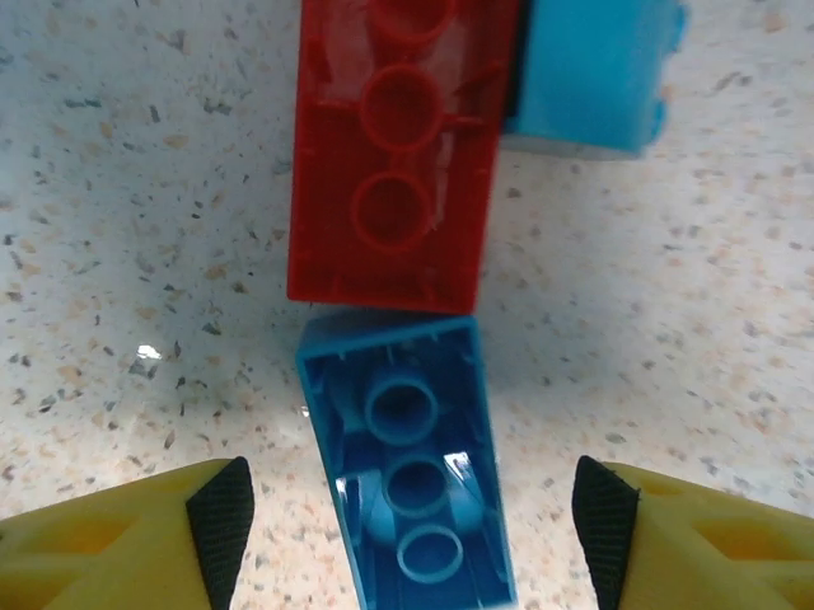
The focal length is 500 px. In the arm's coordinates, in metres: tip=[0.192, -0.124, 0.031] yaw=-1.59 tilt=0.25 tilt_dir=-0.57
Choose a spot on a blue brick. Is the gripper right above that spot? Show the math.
Blue brick: at (413, 472)
Where the gripper would land: (412, 481)
Gap right in the image: about 0.001 m
Gap up in the image: about 0.000 m
Image right, in the arm's axes = (cos(yaw), sin(yaw)) = (cos(-1.59), sin(-1.59)) = (-0.019, -1.000)
Image up, in the arm's axes = (-sin(yaw), cos(yaw)) = (1.000, -0.019)
Move = gap right * image right + gap up * image up = 0.001 * (-0.019, -1.000) + 0.000 * (1.000, -0.019) = (0.000, -0.001) m
Target = tip + move = (0.192, -0.124) + (0.000, -0.001) = (0.192, -0.125) m
Length of the move = sqrt(0.000^2 + (-0.001)^2) = 0.001 m
Lined up (within 0.02 m)? 0.001 < 0.02, so yes
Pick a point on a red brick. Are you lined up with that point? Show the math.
Red brick: at (396, 153)
Where the gripper would land: (412, 481)
Gap right in the image: about -0.003 m
Gap up in the image: about 0.060 m
Image right, in the arm's axes = (cos(yaw), sin(yaw)) = (cos(-1.59), sin(-1.59)) = (-0.019, -1.000)
Image up, in the arm's axes = (-sin(yaw), cos(yaw)) = (1.000, -0.019)
Move = gap right * image right + gap up * image up = -0.003 * (-0.019, -1.000) + 0.060 * (1.000, -0.019) = (0.060, 0.002) m
Target = tip + move = (0.192, -0.124) + (0.060, 0.002) = (0.252, -0.122) m
Length of the move = sqrt(0.060^2 + 0.002^2) = 0.060 m
Lined up (within 0.02 m)? 0.060 >= 0.02, so no
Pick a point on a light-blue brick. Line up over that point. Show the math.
Light-blue brick: at (592, 70)
Where the gripper would land: (412, 481)
Gap right in the image: about 0.025 m
Gap up in the image: about 0.070 m
Image right, in the arm's axes = (cos(yaw), sin(yaw)) = (cos(-1.59), sin(-1.59)) = (-0.019, -1.000)
Image up, in the arm's axes = (-sin(yaw), cos(yaw)) = (1.000, -0.019)
Move = gap right * image right + gap up * image up = 0.025 * (-0.019, -1.000) + 0.070 * (1.000, -0.019) = (0.070, -0.026) m
Target = tip + move = (0.192, -0.124) + (0.070, -0.026) = (0.262, -0.150) m
Length of the move = sqrt(0.070^2 + (-0.026)^2) = 0.075 m
Lined up before moving (within 0.02 m)? 0.075 >= 0.02, so no
